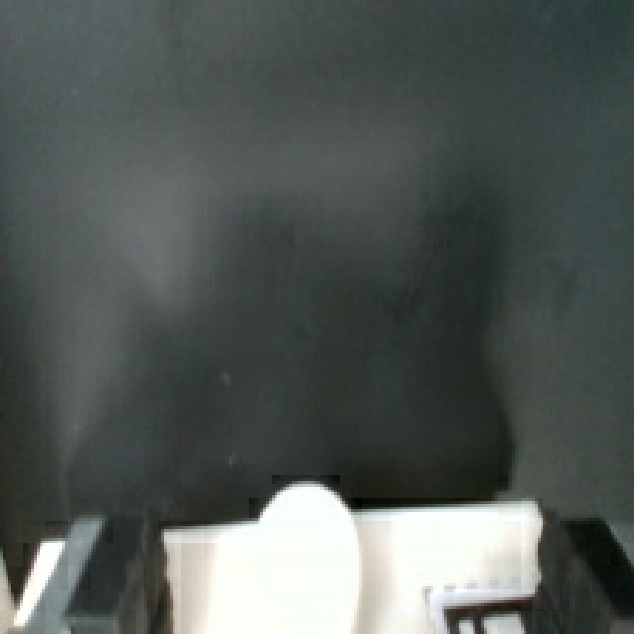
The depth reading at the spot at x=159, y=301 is 9.1 centimetres.
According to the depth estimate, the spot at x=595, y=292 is 10.0 centimetres from the camera.
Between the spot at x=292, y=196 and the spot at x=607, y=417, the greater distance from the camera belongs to the spot at x=607, y=417.
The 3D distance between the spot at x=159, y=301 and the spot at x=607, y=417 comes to 10.5 centimetres.
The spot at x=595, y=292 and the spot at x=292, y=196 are 6.9 centimetres apart.
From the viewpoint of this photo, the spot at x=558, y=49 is 8.6 centimetres away.
